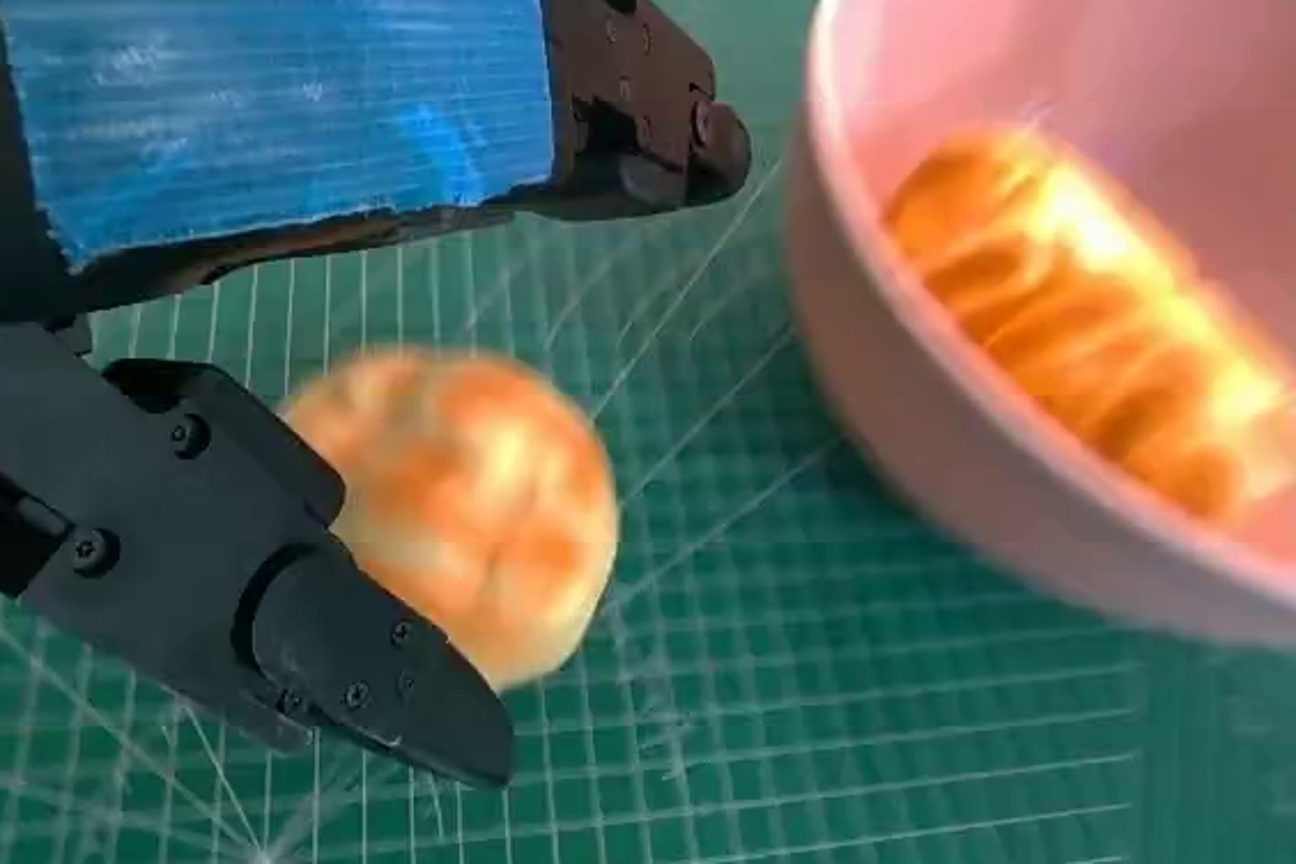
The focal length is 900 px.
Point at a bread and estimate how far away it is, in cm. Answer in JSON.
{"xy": [1048, 265], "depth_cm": 19.2}
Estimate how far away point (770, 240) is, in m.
0.271
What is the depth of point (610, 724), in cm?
19.6
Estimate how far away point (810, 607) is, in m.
0.215
